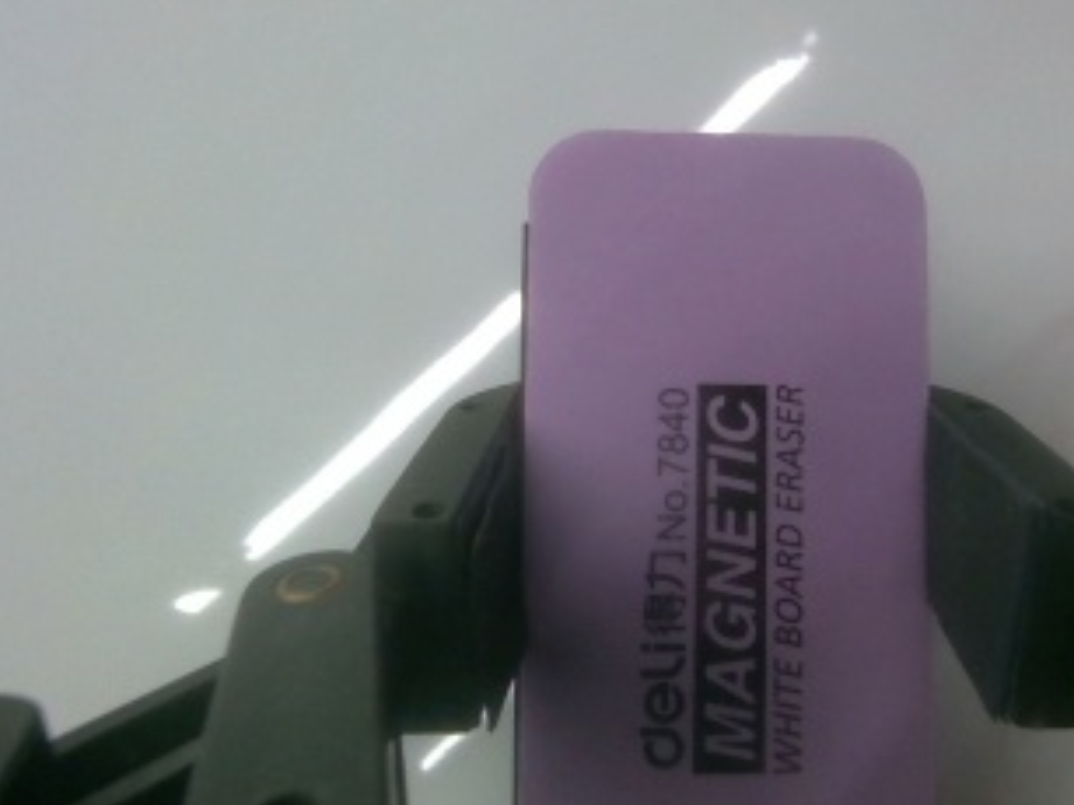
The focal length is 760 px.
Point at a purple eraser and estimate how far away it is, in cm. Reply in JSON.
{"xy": [729, 687], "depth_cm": 8.3}
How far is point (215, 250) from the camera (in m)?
0.125
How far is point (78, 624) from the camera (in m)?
0.121
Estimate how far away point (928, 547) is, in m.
0.085
